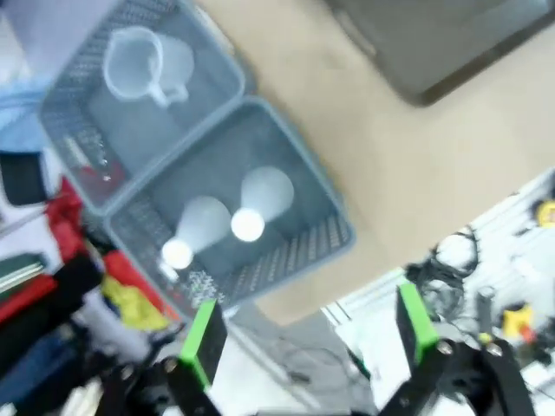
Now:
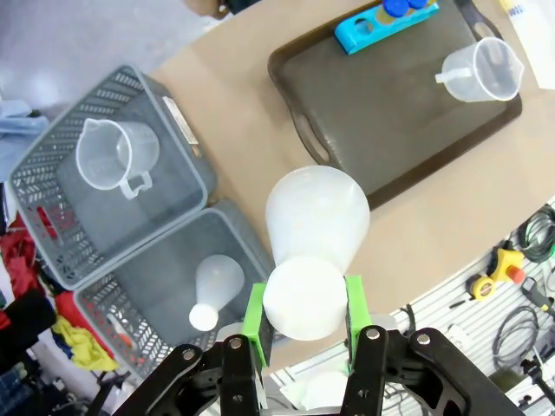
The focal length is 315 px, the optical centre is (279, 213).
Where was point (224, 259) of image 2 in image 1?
[270, 172]
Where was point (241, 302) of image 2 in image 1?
[291, 221]
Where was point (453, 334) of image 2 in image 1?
[518, 266]
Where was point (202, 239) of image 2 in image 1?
[245, 151]
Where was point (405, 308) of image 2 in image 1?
[467, 233]
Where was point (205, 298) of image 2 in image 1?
[249, 207]
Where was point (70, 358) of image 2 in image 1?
[120, 319]
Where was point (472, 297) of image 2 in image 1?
[537, 224]
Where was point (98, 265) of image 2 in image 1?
[134, 193]
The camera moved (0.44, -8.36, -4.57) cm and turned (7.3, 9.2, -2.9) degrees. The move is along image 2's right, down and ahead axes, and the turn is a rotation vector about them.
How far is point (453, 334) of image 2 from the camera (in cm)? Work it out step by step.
Same point in image 1: (518, 266)
Lens distortion: too large to triangulate
Depth by eye ≈ 70.1 cm
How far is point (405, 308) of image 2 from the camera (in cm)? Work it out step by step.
Same point in image 1: (467, 233)
Lens distortion: too large to triangulate
Depth by eye ≈ 70.4 cm
